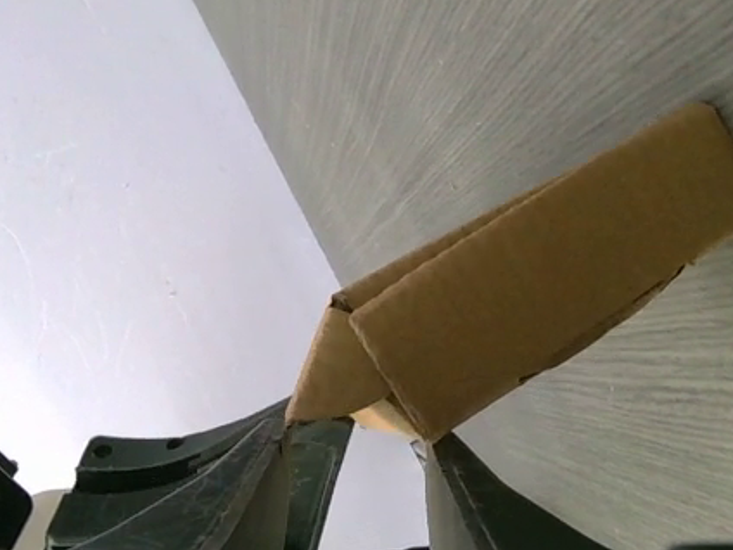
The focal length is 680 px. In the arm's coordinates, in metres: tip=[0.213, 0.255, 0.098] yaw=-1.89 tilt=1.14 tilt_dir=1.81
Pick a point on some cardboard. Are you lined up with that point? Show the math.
Cardboard: pixel (495, 303)
Where the gripper would land if lowered straight down: (686, 260)
Gap right in the image ≈ -0.006 m
Gap up in the image ≈ 0.038 m (measured parallel to the ground, though from here the point appears below the landing spot)
Image right, in the arm's axes = (cos(yaw), sin(yaw)) = (cos(-1.89), sin(-1.89)) = (-0.314, -0.949)
Image up, in the arm's axes = (-sin(yaw), cos(yaw)) = (0.949, -0.314)
Move = gap right × image right + gap up × image up = -0.006 × (-0.314, -0.949) + 0.038 × (0.949, -0.314) = (0.038, -0.006) m
Goal = tip + move = (0.213, 0.255) + (0.038, -0.006) = (0.251, 0.249) m
Distance to move = √(0.038² + (-0.006)²) = 0.038 m
Lined up (within 0.02 m)? 0.038 ≥ 0.02, so no
